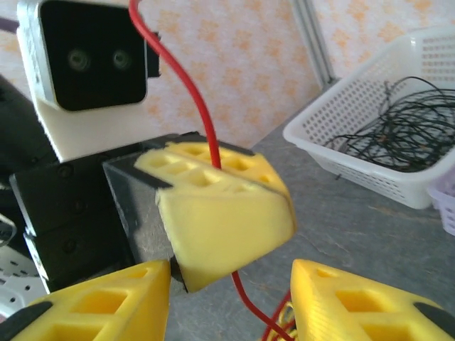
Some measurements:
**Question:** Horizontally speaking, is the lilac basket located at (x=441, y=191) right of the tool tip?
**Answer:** yes

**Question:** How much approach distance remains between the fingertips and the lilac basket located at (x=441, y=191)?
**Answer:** ~19.7cm

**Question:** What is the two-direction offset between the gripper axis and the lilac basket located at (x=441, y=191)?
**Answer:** right by 23.6cm, then down by 8.6cm

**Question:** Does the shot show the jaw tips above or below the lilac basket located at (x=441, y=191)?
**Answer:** below

